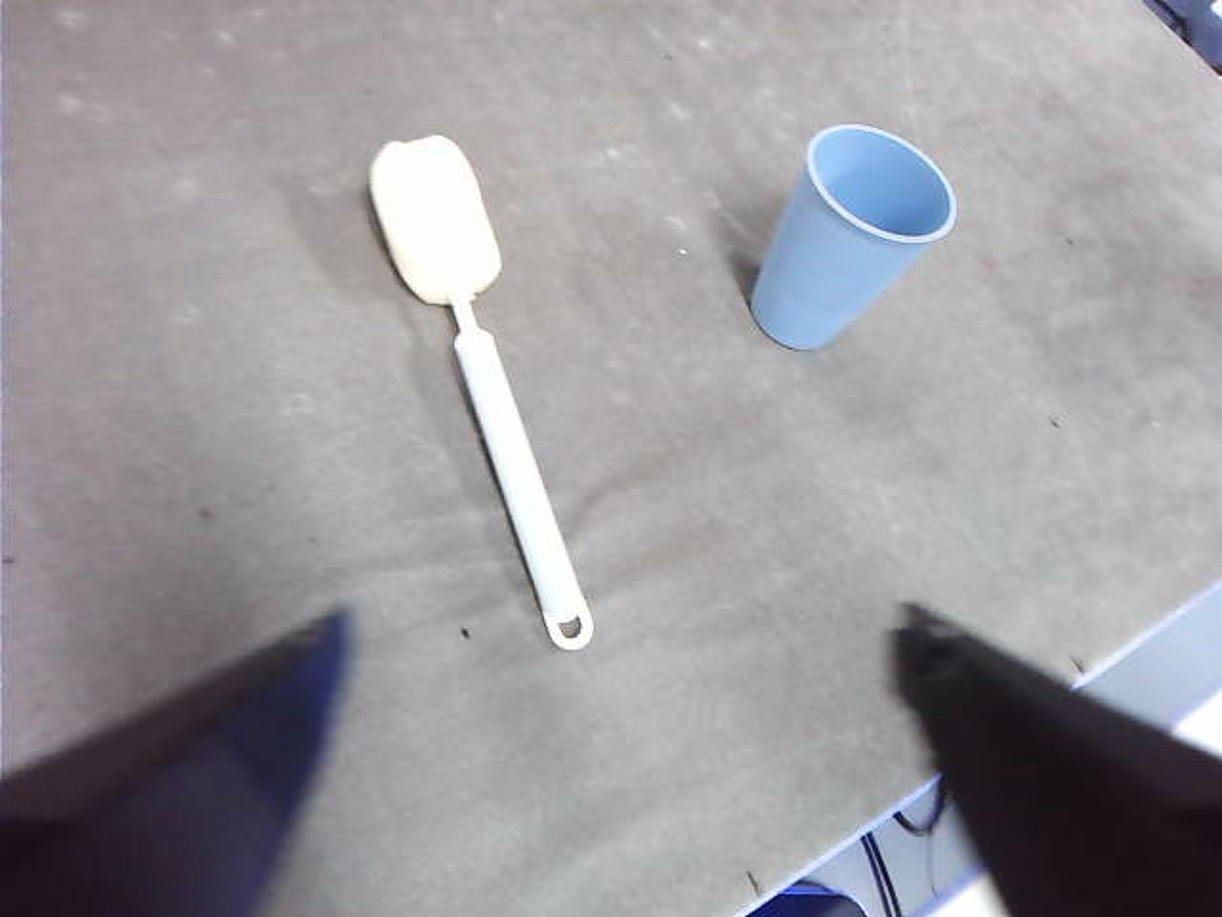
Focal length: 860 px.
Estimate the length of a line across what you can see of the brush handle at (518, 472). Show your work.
Physical size: about 17.1 cm
Endpoints: (469, 323), (577, 647)
Size in pixels = sqrt((577 - 469)^2 + (647 - 323)^2) = 342 px
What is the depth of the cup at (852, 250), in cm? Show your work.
Physical size: about 6.9 cm
Endpoints: (795, 189), (885, 285)
Size in pixels = sqrt((885 - 795)^2 + (285 - 189)^2) = 132 px
Depth = focal length * physical size / size in pixels = 860 * 6.9 / 132 = 45.0 cm
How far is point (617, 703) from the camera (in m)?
0.38
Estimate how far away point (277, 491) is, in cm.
38.7
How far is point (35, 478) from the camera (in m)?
0.36
